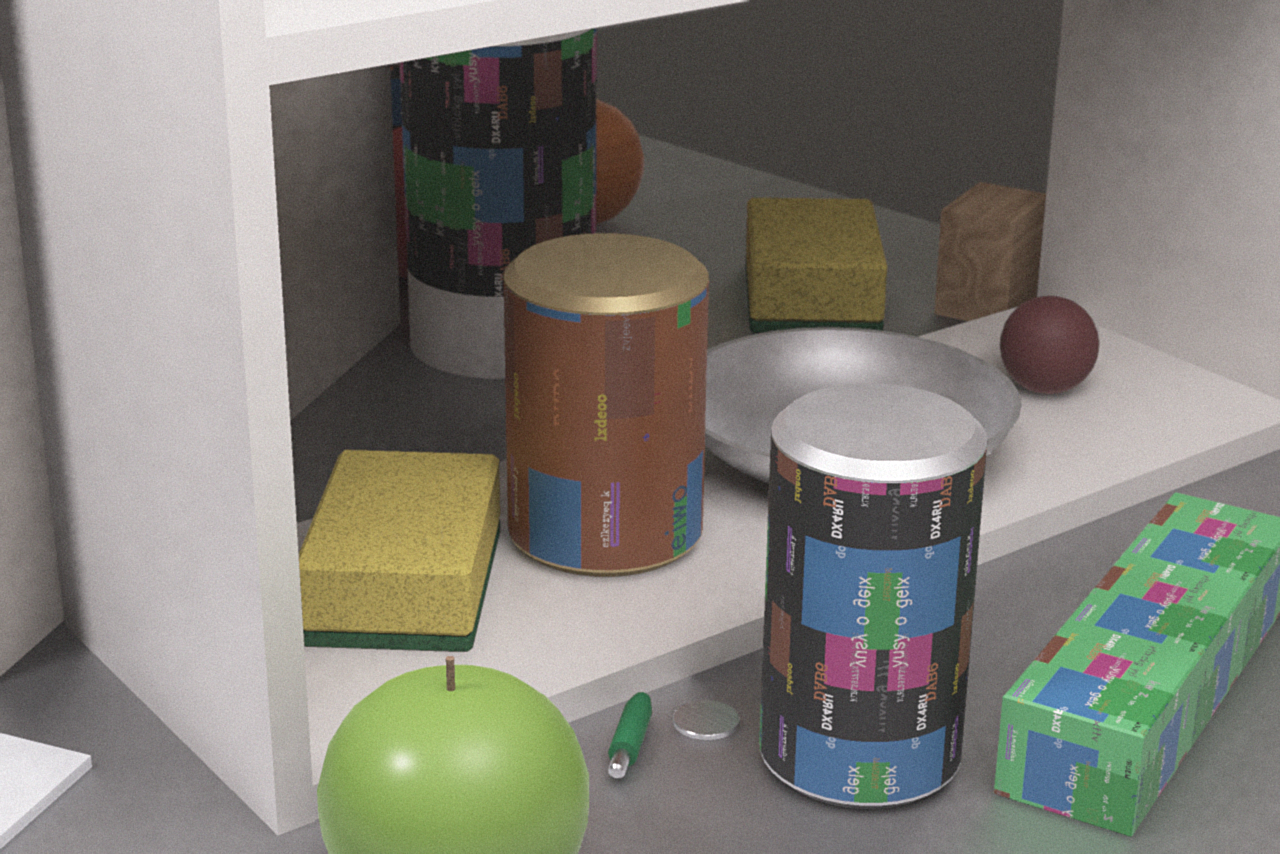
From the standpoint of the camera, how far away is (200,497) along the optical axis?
669 millimetres

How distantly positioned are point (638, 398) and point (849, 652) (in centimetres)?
14.7

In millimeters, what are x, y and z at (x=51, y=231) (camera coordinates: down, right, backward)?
(-63, -191, -716)

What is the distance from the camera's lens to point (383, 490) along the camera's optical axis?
802 millimetres

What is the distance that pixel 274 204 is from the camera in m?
0.607

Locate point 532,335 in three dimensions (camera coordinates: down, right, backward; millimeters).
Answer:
(-32, -38, -779)

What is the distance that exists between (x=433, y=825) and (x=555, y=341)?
221mm

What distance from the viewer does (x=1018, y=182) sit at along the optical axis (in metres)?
4.095

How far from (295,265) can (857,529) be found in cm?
37.6

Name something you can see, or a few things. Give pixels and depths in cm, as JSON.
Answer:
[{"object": "block", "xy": [989, 251], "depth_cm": 106.1}, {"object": "can", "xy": [605, 402], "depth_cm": 77.8}]

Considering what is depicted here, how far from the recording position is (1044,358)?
94.4cm

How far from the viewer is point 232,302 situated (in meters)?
0.615

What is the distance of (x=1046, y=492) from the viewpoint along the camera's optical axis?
87.9cm

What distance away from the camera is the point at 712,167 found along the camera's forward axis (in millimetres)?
1297

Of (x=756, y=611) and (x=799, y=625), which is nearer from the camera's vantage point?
(x=799, y=625)

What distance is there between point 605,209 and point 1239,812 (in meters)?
0.570

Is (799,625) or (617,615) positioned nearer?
(799,625)

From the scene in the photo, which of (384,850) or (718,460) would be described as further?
(718,460)
